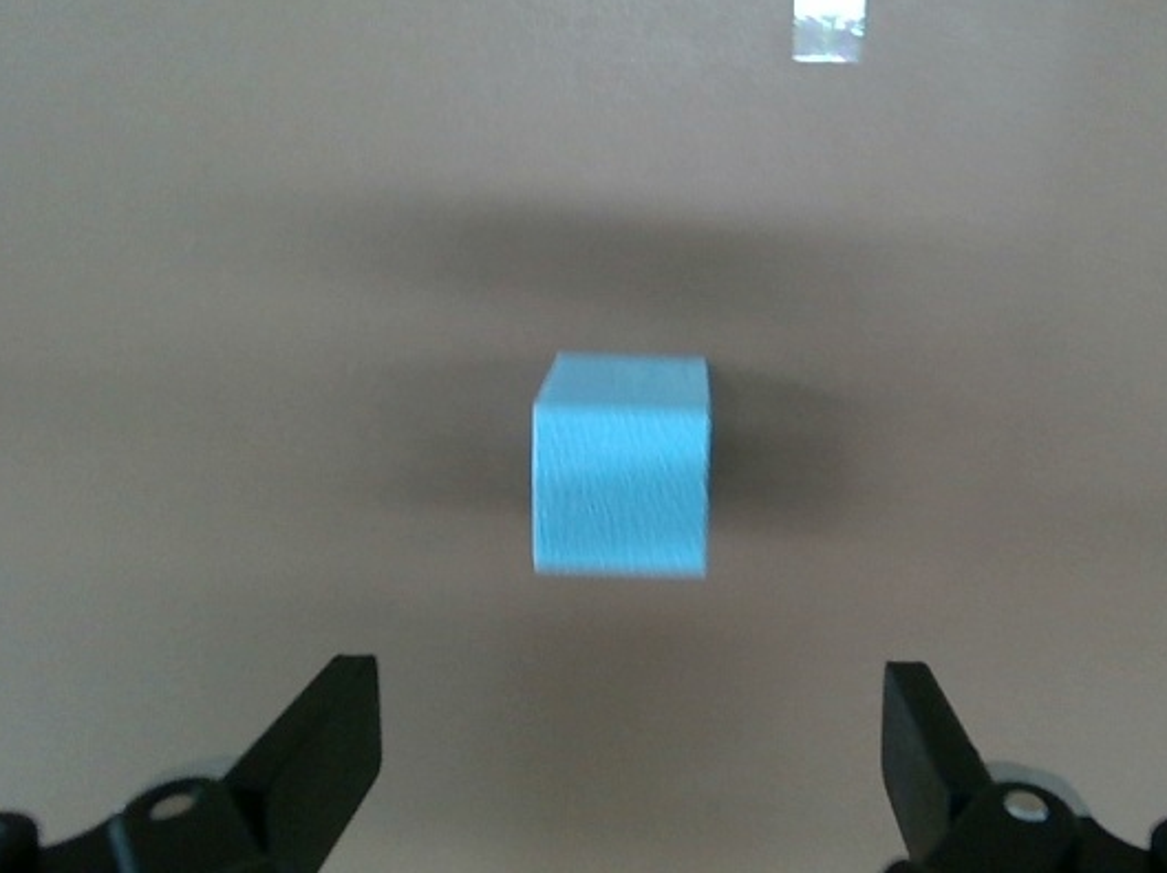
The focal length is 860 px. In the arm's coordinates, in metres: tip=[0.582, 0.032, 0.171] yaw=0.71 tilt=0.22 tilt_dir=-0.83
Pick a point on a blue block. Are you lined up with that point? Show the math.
Blue block: pixel (621, 419)
Where the gripper would land: (652, 444)
Gap right in the picture ≈ -0.009 m
Gap up in the picture ≈ 0.008 m
Picture right, in the arm's axes = (cos(yaw), sin(yaw)) = (cos(0.71), sin(0.71)) = (0.758, 0.652)
Picture up, in the arm's axes = (-sin(yaw), cos(yaw)) = (-0.652, 0.758)
Move = gap right * picture right + gap up * picture up = -0.009 * (0.758, 0.652) + 0.008 * (-0.652, 0.758) = (-0.012, 0.000) m
Goal = tip + move = (0.582, 0.032) + (-0.012, 0.000) = (0.570, 0.032) m
Distance to move = sqrt((-0.012)^2 + 0.000^2) = 0.012 m
Lined up (within 0.02 m)? 0.012 < 0.02, so yes
